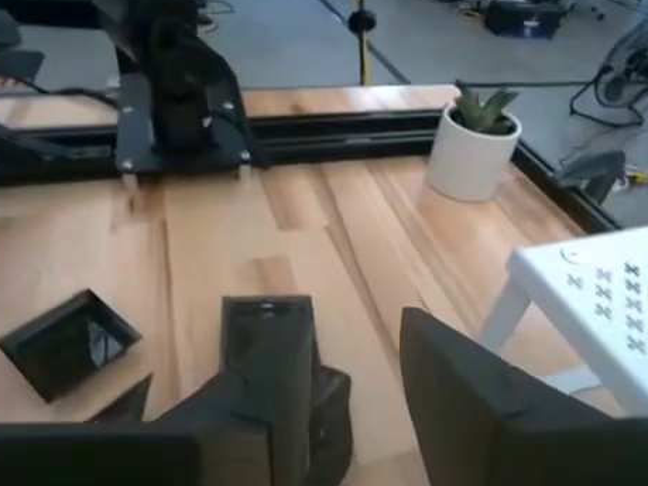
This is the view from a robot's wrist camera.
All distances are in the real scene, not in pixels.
Based on this photo, what's the distance between the spot at pixel column 26, row 317 and the spot at pixel column 205, row 252? A rough figure will do. Use a full sentence. -> The spot at pixel column 26, row 317 and the spot at pixel column 205, row 252 sit about 13 cm from each other.
Estimate depth: the spot at pixel column 26, row 317. A rough figure will do. Use a full sentence. -> The spot at pixel column 26, row 317 has a depth from the camera of 31 cm.
Distance from camera to the spot at pixel column 110, row 16 minus distance to the spot at pixel column 448, row 476: what is it? A rough figure will do. Use a full sentence. -> Behind the spot at pixel column 448, row 476, at a greater camera distance, sits the spot at pixel column 110, row 16, by 29 cm.
Guess how far the spot at pixel column 387, row 434 is from the lens. A rough figure will do. Use a full sentence. -> In this image, the depth of the spot at pixel column 387, row 434 is roughly 27 cm.
Which of the spot at pixel column 205, row 252 and the spot at pixel column 133, row 116 is at the greater distance from the camera? Use a full sentence. -> Of the spot at pixel column 205, row 252 and the spot at pixel column 133, row 116, the camera is farther from the spot at pixel column 133, row 116.
